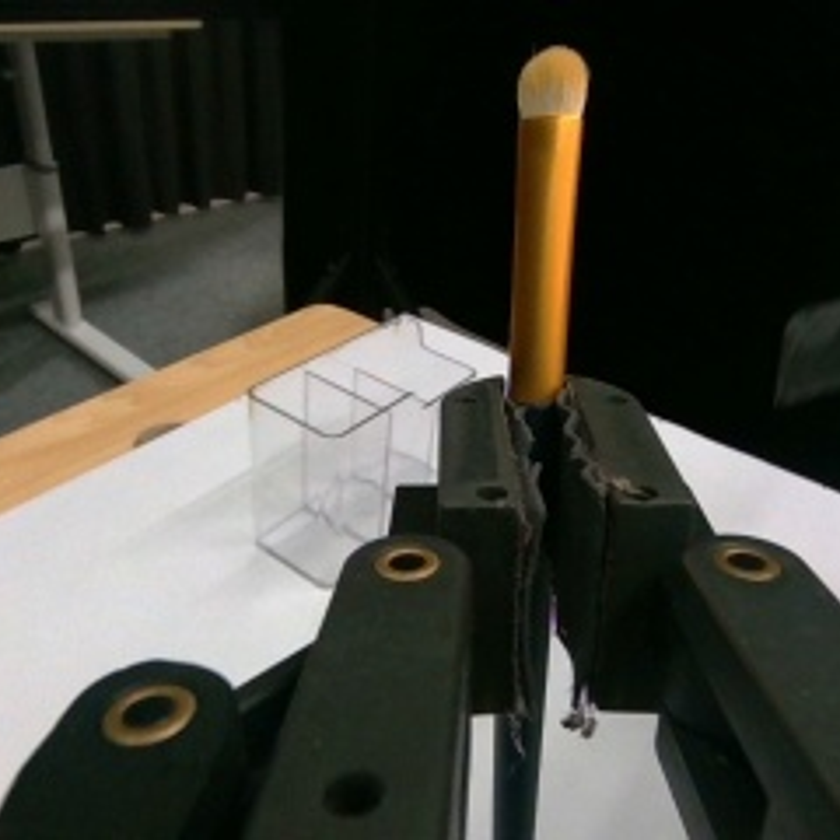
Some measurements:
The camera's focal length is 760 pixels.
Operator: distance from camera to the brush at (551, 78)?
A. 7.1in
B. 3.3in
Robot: B
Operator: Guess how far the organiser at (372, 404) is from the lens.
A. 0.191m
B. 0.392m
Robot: B
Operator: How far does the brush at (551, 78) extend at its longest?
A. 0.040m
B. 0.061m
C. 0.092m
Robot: A
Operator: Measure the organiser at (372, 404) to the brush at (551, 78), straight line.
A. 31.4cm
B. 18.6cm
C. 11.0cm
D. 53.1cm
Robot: A
